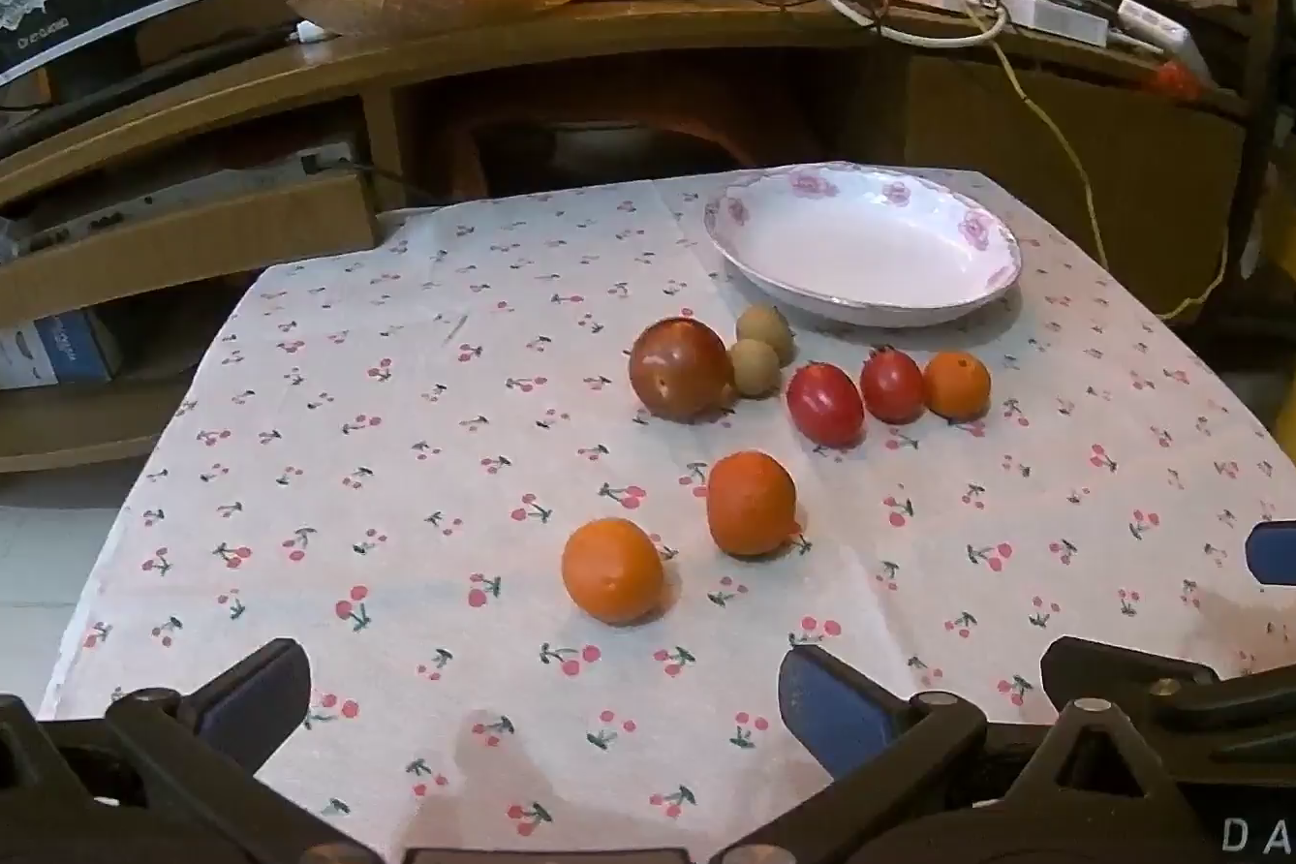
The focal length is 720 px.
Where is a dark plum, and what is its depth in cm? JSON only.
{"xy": [677, 369], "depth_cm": 29.1}
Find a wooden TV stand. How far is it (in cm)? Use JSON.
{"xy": [444, 59], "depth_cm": 41.6}
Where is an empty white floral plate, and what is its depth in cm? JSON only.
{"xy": [863, 255], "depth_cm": 38.2}
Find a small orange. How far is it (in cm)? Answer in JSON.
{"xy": [959, 384], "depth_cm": 27.2}
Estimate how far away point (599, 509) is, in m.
0.277
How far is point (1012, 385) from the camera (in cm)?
29.4
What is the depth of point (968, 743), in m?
0.074
